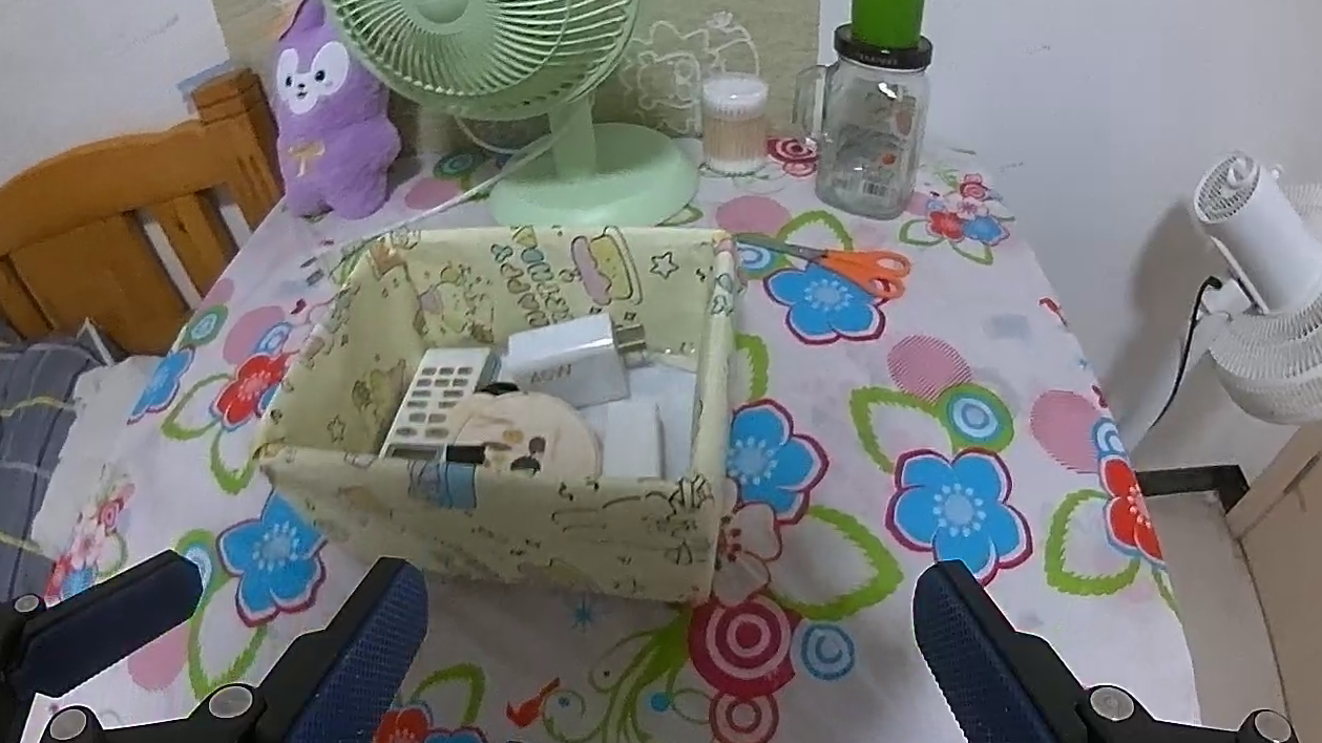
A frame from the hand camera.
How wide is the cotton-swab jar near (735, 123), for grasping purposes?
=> About 5.3 centimeters across.
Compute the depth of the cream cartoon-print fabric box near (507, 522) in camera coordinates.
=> Roughly 23.4 centimeters.
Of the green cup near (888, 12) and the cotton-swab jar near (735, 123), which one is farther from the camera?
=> The cotton-swab jar is the more distant one.
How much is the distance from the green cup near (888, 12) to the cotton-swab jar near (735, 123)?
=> Straight line: 16.5 centimeters.
